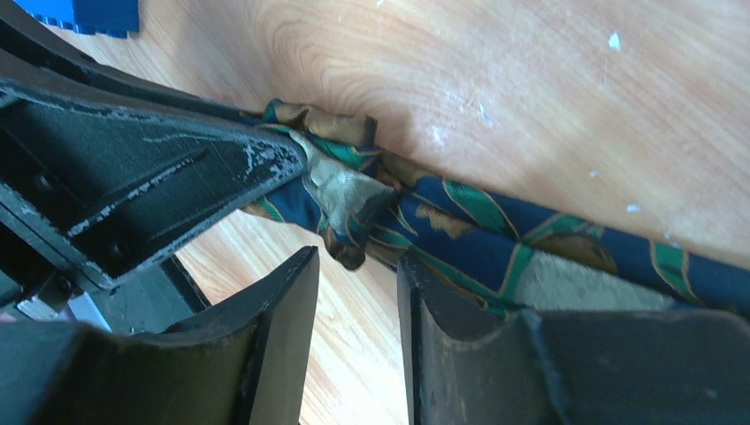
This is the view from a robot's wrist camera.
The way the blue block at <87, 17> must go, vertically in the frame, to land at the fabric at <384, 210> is down.
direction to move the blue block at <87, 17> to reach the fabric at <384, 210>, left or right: right
